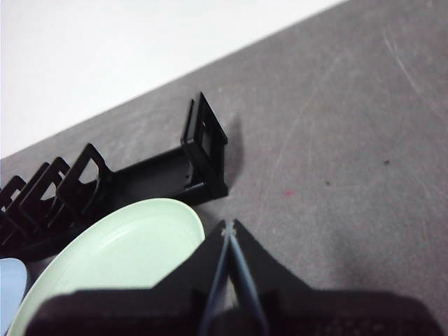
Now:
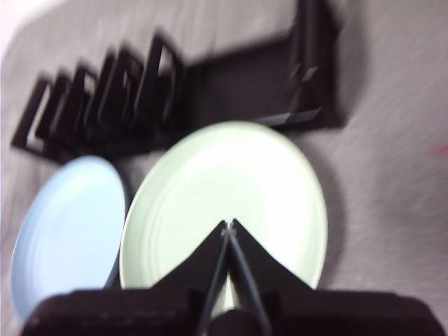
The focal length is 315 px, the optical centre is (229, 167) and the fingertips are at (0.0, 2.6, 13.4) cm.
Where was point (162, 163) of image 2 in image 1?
[80, 236]
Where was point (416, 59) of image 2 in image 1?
[271, 149]
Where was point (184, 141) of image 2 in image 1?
[102, 218]
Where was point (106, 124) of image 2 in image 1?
[26, 215]
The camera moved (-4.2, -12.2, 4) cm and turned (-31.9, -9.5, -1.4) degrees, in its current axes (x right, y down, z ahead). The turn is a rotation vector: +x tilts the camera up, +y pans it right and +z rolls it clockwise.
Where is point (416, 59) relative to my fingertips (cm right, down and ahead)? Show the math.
Same point in image 1: (271, 149)
Lens distortion: small
Corrected for the turn = (271, 149) rotated by (31.9, 9.5, 1.4) degrees = (347, -59)
Disparity in y = -59 - 59 = -118 px
Pixels from centre = -59 - 167 = -226 px
Depth = (focal length · move down - pixels from centre · move ahead) / disparity = (315 · (-12.2) - (-226) · 4) / (-118) = (-3843 - (-904)) / (-118) = -2939 / (-118) = 24.9 cm
Right of the camera = (x - centre x) · depth / focal length = (416 - 229) · 24.9 / 315 = 14.8 cm
Down from the camera = (y - centre y) · depth / focal length = (59 - 167) · 24.9 / 315 = -8.5 cm
Offset = (right, down, depth) - fingertips = (14.8, -8.5, 24.9) - (0.0, 2.6, 13.4) = (14.8, -11.1, 11.5) cm
Between the fingers? no
